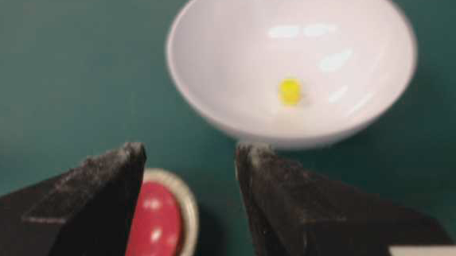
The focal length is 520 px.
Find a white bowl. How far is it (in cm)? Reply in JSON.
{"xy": [290, 54], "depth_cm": 38.8}
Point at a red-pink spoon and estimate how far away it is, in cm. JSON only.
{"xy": [151, 241], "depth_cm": 29.8}
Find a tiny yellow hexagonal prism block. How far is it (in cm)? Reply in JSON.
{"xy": [289, 91], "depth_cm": 35.8}
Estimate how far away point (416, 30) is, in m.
0.418
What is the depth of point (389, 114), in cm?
37.0
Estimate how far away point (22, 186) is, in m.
0.358
